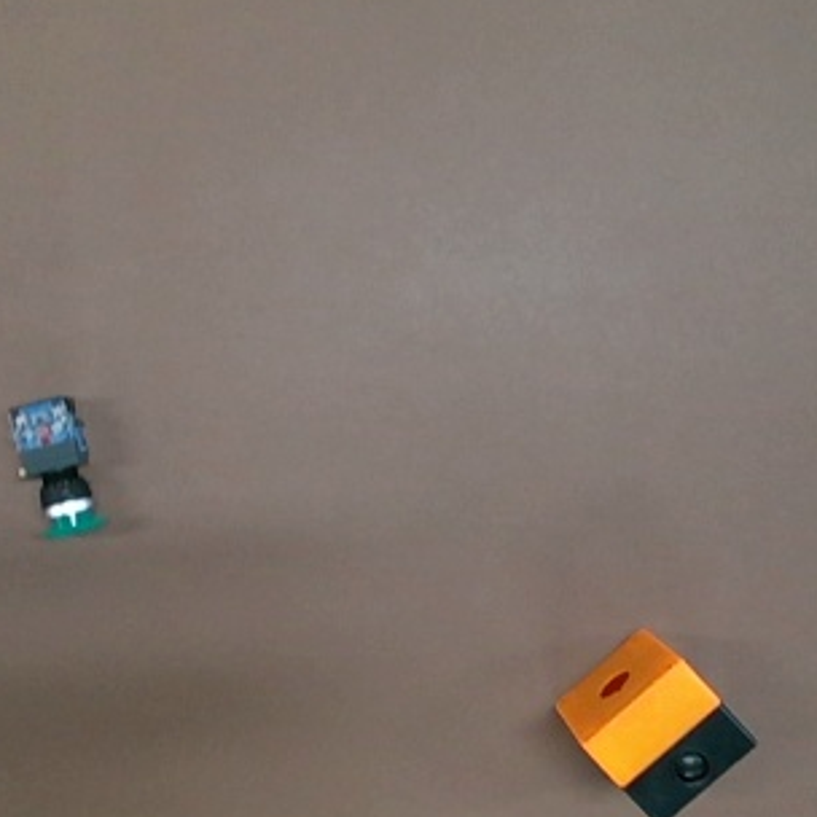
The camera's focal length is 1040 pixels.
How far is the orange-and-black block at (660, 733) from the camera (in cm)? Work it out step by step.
Real size: about 8.9 cm
Edge pixels: (600, 666), (707, 786)
Size in the image = sqrt((707 - 600)^2 + (786 - 666)^2) = 161 px
Distance from the camera = focal length * real size / size in the image = 1040 * 8.9 / 161 = 57.5 cm
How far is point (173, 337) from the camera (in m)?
0.61
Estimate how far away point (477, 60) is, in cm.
57.8
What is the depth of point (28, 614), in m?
0.63
